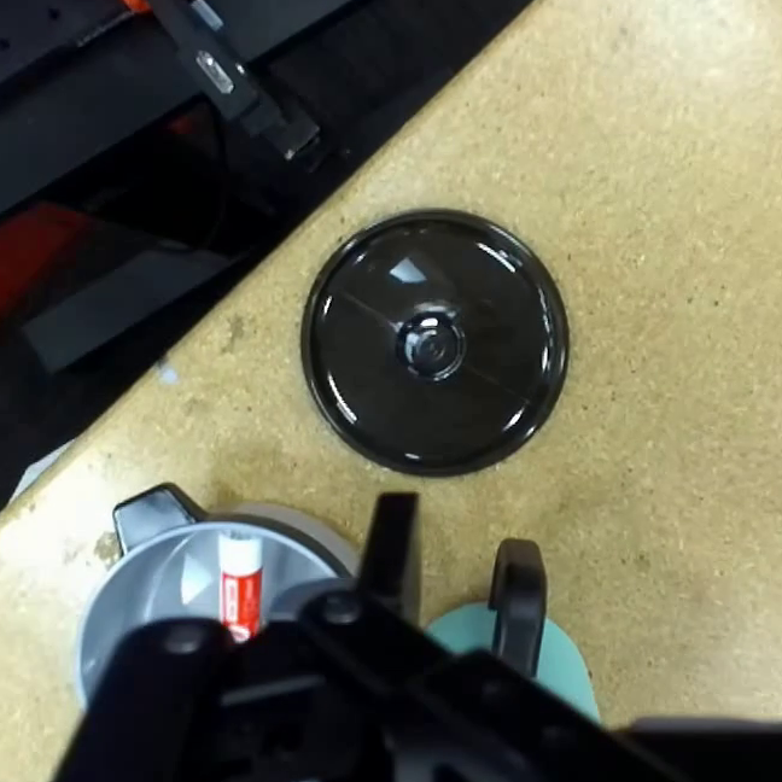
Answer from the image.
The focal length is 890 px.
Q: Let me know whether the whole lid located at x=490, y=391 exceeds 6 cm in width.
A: yes
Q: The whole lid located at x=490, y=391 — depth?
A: 40.9 cm from the camera.
